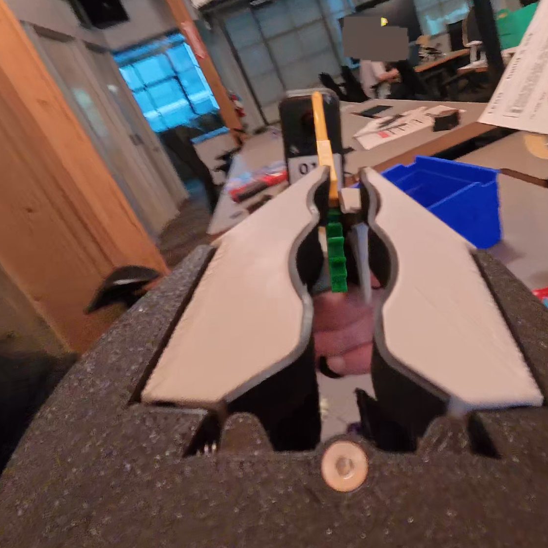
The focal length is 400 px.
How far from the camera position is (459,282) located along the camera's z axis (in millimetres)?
80

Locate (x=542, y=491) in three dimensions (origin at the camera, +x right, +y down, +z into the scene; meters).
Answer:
(0.034, 0.026, 0.048)

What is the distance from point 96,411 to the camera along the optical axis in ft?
0.235

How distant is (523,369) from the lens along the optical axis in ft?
0.210

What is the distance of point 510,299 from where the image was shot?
7.5 centimetres

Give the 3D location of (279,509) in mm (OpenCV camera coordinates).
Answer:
(2, 27, 53)

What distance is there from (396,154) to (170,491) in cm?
87.4

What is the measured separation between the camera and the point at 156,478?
5.8 centimetres

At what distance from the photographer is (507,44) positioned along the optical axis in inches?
100.05

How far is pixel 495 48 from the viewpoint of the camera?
0.920 metres

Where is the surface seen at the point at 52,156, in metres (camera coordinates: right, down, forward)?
(-0.351, -0.206, 0.714)

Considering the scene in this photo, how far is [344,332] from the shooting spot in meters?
0.241

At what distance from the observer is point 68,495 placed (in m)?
0.063

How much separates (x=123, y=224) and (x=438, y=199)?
614 mm
